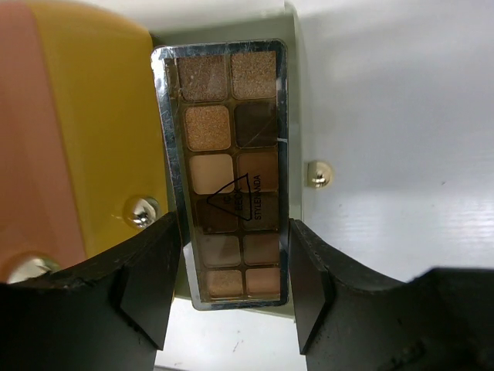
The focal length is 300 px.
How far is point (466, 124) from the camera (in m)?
0.24
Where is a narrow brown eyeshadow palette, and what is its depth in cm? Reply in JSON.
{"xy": [228, 155], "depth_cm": 13.1}
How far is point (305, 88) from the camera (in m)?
0.27
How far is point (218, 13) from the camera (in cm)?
26.9
